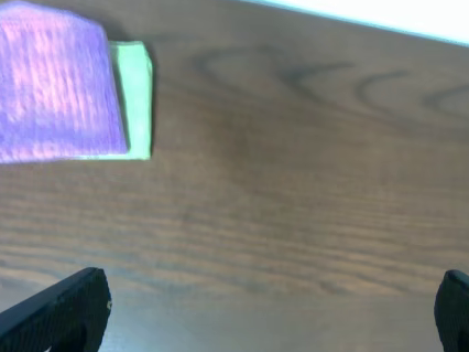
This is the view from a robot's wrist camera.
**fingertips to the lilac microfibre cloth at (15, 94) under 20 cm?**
No.

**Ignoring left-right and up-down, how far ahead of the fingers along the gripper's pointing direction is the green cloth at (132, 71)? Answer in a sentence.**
For the fingertips to be even with the green cloth at (132, 71), the arm must advance 28.9 cm.

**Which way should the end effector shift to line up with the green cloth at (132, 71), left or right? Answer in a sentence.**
To bring the tool in line with the green cloth at (132, 71), nudge it left.

